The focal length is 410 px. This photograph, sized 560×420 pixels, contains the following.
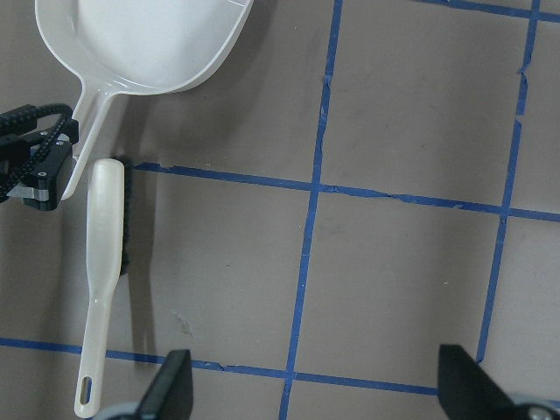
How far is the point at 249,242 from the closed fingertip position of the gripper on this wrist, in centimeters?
34.6

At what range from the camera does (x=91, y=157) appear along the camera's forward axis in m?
0.492

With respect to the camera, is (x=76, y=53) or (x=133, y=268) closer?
(x=76, y=53)

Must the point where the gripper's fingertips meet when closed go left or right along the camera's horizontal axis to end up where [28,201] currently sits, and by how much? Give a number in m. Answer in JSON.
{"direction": "left", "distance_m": 0.189}

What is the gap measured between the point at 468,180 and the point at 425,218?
0.070m

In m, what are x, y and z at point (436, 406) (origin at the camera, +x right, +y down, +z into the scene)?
(0.198, 0.252, 0.520)

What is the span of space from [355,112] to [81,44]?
33.2 cm

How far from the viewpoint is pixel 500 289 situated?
1.675 feet

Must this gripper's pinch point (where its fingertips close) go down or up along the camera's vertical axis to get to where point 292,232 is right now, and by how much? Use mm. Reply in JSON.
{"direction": "up", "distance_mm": 30}

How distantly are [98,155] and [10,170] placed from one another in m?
0.219

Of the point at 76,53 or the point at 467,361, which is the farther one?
the point at 76,53

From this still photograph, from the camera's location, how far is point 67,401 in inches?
20.19

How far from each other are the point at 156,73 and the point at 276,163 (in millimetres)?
179

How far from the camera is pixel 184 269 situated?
503 millimetres

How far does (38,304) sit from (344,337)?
384 millimetres

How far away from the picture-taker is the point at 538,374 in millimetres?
519

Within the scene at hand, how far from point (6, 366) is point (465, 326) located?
0.580 m

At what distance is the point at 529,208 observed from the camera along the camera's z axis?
50.4 cm

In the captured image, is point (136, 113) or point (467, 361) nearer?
point (467, 361)

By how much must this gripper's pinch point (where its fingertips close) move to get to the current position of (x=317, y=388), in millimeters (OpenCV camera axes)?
(33, 168, 356)

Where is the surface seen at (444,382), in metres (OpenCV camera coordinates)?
(0.056, 0.059, 0.140)

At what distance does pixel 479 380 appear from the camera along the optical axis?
11.8 cm

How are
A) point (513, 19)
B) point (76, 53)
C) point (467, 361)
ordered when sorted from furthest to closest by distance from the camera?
point (513, 19)
point (76, 53)
point (467, 361)

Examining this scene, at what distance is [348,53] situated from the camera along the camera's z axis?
48.7cm

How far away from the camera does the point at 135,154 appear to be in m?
0.493

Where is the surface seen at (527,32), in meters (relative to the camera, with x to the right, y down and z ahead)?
(0.296, -0.214, 0.488)

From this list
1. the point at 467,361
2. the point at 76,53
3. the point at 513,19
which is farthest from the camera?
the point at 513,19
